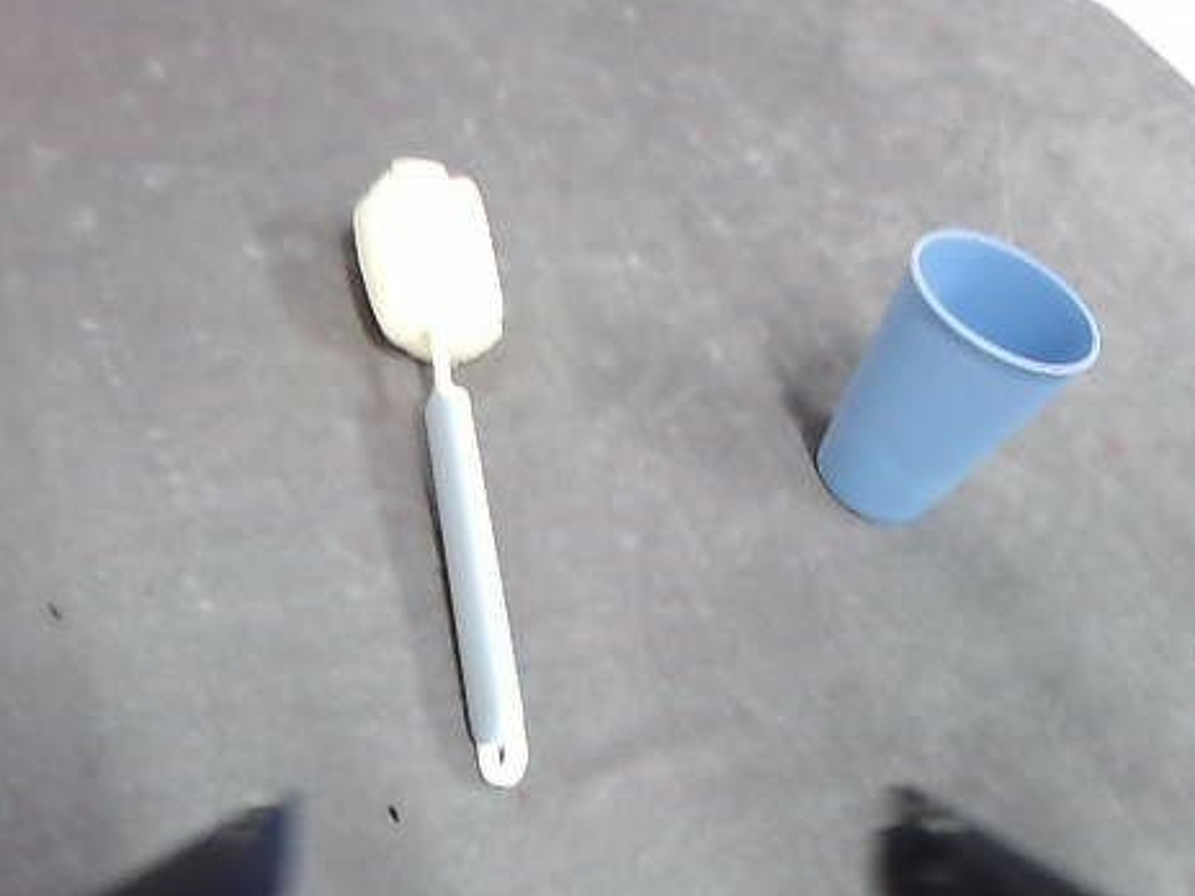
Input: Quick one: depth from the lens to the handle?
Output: 0.455 m.
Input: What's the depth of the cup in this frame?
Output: The depth is 0.438 m.
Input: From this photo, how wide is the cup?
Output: Probably around 0.069 m.
